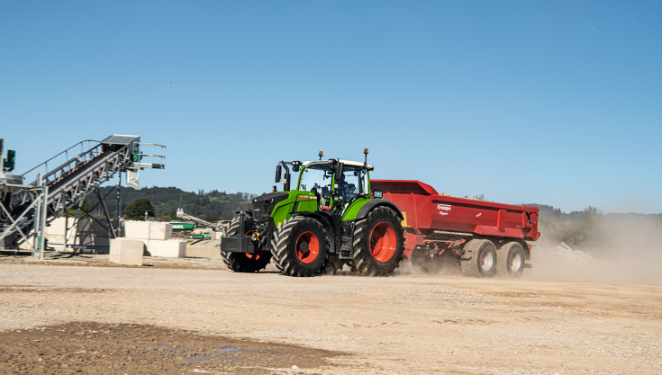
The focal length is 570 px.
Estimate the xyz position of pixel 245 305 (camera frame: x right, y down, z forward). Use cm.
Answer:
(-126, 174, 837)

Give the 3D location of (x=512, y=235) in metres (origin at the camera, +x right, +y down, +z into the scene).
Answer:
(6.15, 1.61, 19.14)

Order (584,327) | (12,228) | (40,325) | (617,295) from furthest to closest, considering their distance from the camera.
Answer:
(12,228) → (617,295) → (584,327) → (40,325)

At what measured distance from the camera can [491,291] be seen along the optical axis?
39.2ft

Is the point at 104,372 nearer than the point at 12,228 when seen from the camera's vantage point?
Yes

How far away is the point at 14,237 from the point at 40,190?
8.95 feet

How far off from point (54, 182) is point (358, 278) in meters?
15.9

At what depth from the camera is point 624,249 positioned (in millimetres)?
31766

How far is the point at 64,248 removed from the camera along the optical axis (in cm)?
2591

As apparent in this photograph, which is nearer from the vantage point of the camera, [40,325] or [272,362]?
[272,362]

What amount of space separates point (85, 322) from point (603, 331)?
6.55m

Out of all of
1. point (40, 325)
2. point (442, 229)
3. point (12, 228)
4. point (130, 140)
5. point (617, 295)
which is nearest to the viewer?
point (40, 325)

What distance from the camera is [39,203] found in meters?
20.4

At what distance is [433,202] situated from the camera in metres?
16.3

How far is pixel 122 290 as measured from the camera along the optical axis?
378 inches

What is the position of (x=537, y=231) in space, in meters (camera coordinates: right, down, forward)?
(7.58, 1.62, 20.81)

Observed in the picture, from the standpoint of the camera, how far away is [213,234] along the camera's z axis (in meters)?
55.9

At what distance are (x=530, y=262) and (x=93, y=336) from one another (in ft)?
65.9

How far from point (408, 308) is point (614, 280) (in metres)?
15.0

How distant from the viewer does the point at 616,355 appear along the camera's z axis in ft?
19.7

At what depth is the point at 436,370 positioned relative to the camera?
5000 millimetres

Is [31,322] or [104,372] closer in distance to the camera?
[104,372]

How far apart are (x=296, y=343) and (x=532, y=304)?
5.84 metres
